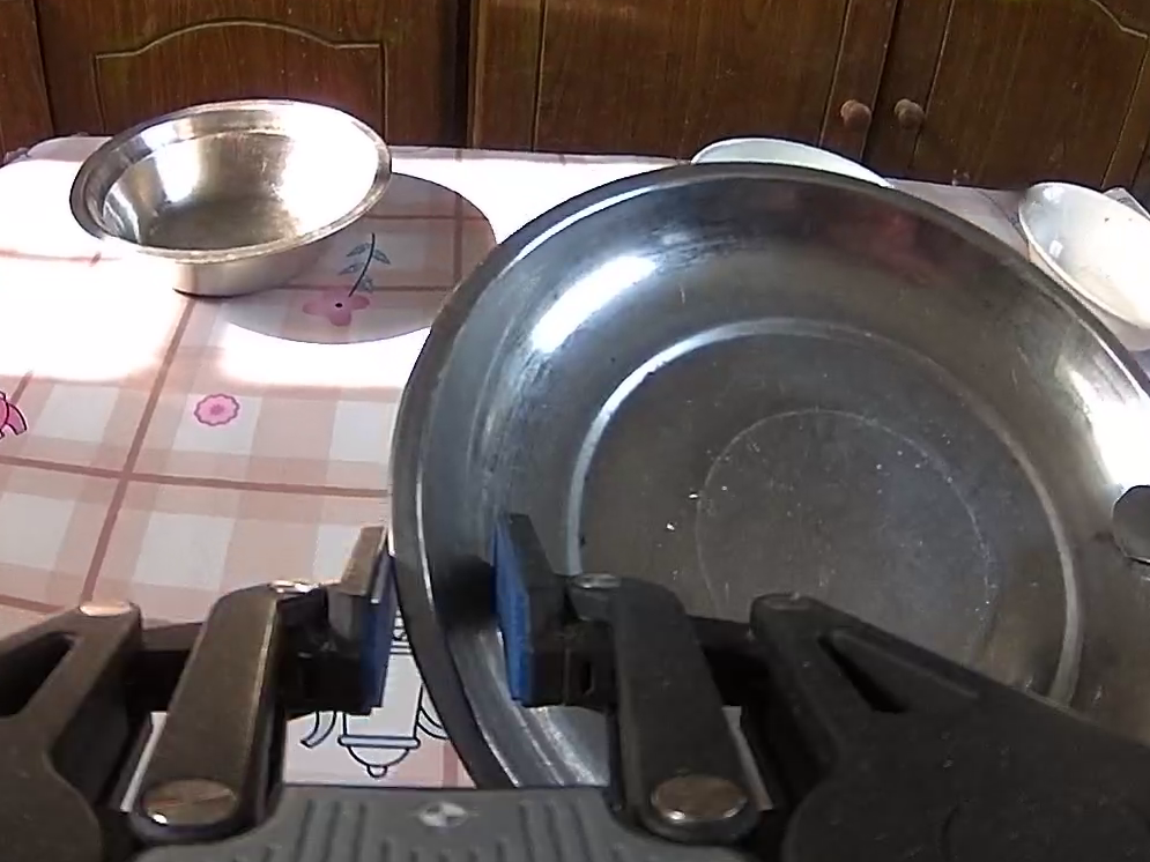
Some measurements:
If I poke the deeper bowl located at <234, 197> on its left side, will it slide toward the centre of the photo? Answer: yes
To bring the deeper bowl located at <234, 197> to the middle of the view, should the image content be dragged left or right? Answer: right
